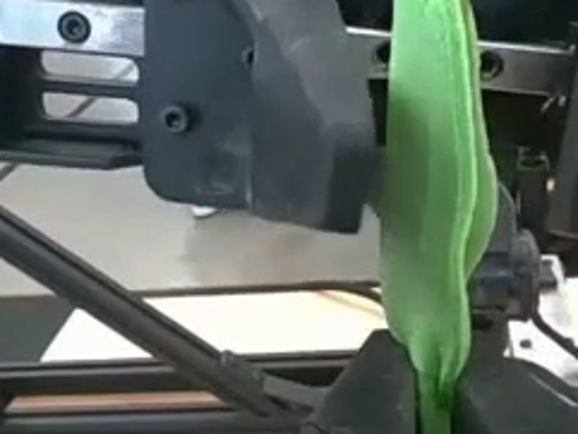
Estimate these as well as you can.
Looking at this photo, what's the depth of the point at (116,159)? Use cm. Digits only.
16.4

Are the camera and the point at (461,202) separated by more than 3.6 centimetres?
Yep.

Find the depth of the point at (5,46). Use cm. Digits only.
15.7

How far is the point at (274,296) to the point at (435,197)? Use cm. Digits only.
60.7

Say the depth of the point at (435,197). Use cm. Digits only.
8.9

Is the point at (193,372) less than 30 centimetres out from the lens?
Nope.

